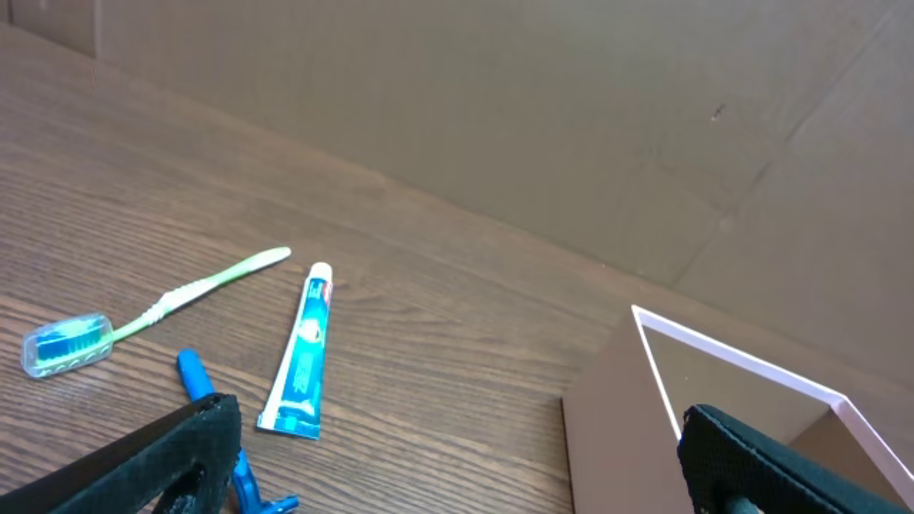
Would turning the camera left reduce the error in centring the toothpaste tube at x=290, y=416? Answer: yes
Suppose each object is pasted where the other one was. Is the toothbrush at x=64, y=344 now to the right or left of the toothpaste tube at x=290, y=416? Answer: right
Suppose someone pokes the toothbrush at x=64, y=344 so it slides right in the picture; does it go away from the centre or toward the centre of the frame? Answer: toward the centre
